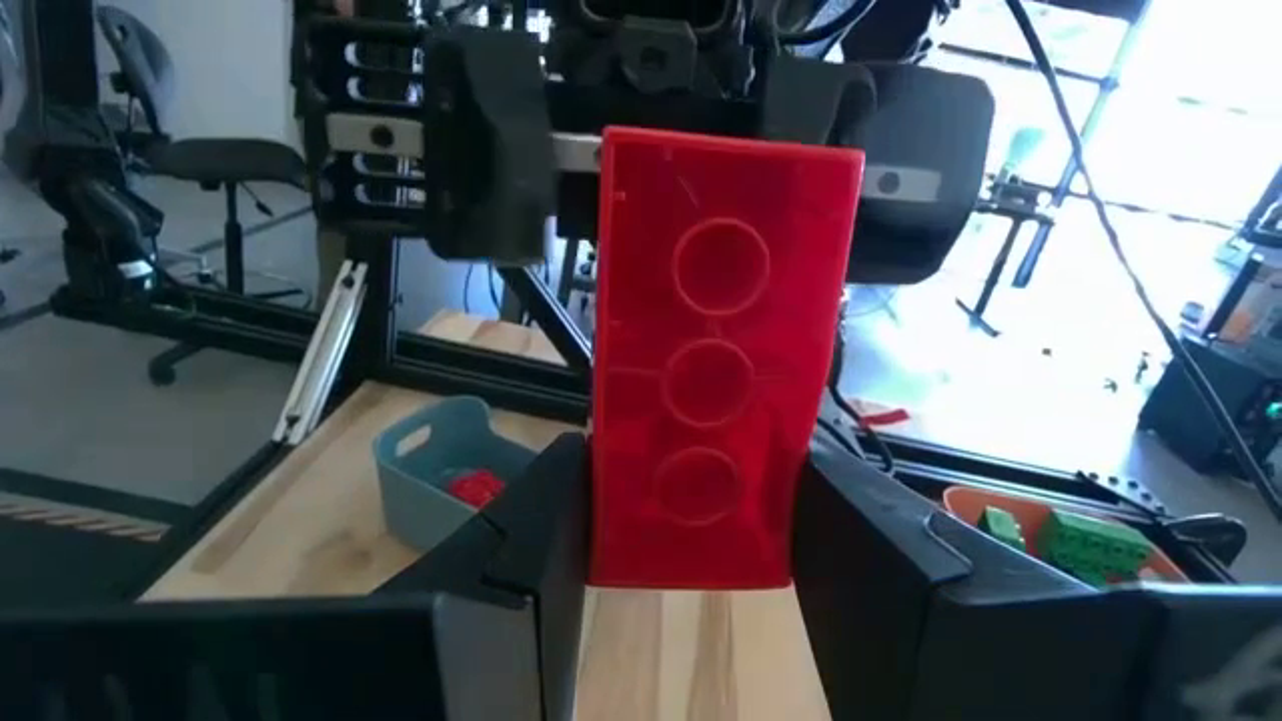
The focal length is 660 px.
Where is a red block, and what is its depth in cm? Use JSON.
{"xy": [728, 211], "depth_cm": 8.3}
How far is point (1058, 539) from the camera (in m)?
0.46
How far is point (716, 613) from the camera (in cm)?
40.1
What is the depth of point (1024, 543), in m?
0.48
